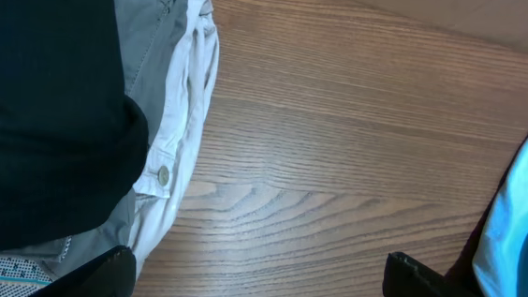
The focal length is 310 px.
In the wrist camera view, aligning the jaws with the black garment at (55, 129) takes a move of 10.8 cm to the left and 1.4 cm up.
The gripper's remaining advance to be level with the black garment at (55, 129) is 7.8 cm.
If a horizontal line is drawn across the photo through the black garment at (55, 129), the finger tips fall below it.
